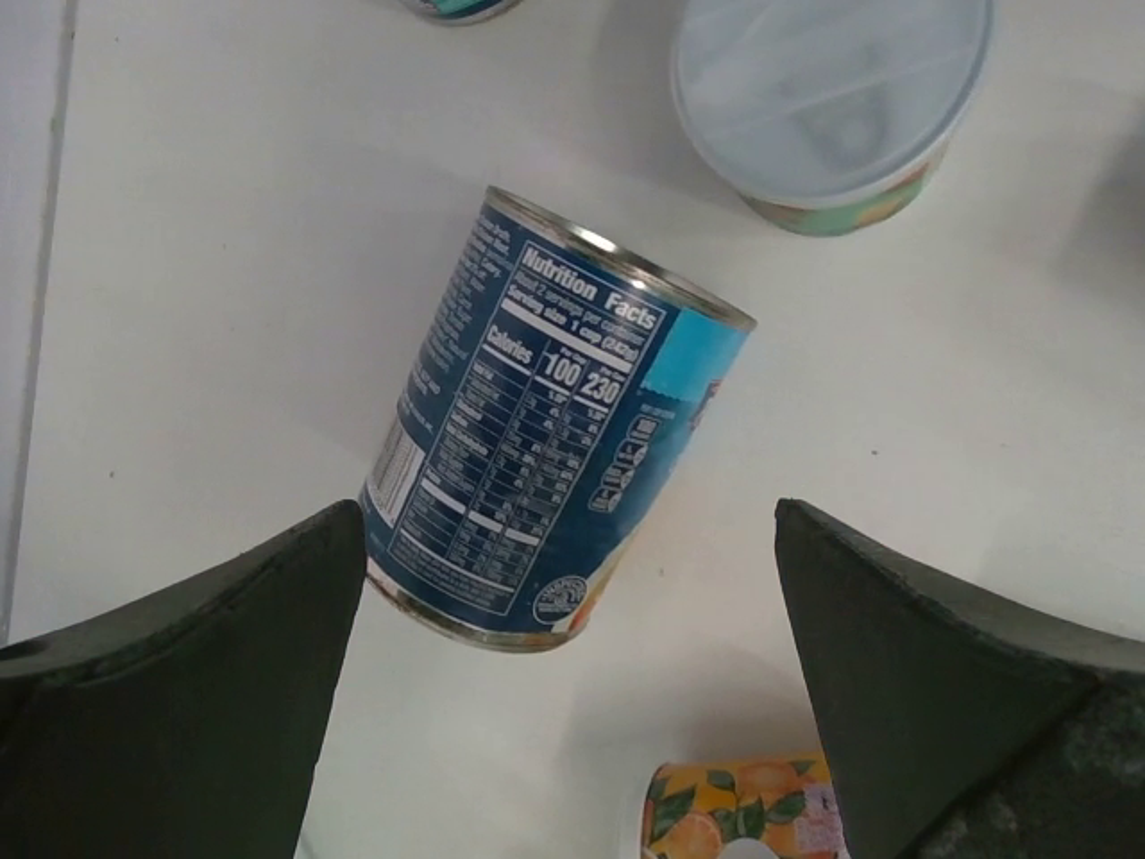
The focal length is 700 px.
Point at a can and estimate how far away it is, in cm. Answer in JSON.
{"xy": [569, 365], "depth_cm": 16.8}
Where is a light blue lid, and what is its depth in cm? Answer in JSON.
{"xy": [809, 99], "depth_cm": 15.4}
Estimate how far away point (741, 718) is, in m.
0.245
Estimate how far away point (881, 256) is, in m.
0.213
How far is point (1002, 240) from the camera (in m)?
0.200
